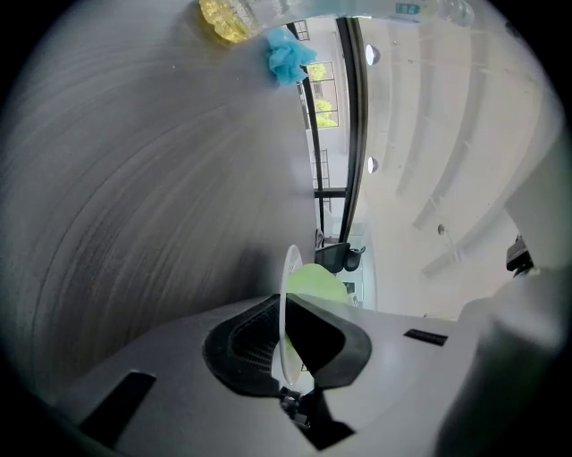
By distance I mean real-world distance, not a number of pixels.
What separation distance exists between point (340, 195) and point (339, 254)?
0.515 metres

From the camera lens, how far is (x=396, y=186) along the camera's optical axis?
11.960 ft

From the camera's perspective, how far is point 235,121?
0.100m

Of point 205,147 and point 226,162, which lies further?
point 226,162

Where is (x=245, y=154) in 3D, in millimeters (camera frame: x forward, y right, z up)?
(118, -39, 70)

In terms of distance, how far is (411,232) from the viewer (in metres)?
3.018

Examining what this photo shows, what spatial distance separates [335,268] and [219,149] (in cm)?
131.5

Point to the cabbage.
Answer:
(315, 282)

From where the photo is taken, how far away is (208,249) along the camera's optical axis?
0.263 feet

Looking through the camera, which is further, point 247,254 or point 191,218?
point 247,254

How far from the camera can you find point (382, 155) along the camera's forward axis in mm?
4093

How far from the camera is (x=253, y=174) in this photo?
13.4 cm

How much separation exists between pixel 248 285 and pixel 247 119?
171 millimetres

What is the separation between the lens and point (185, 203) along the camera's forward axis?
64 mm

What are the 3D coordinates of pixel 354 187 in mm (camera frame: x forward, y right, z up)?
(747, 415, 238)

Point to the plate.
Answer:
[284,312]

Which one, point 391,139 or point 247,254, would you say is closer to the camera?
point 247,254

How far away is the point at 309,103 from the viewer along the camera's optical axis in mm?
457

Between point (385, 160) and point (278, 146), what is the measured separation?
5790 millimetres
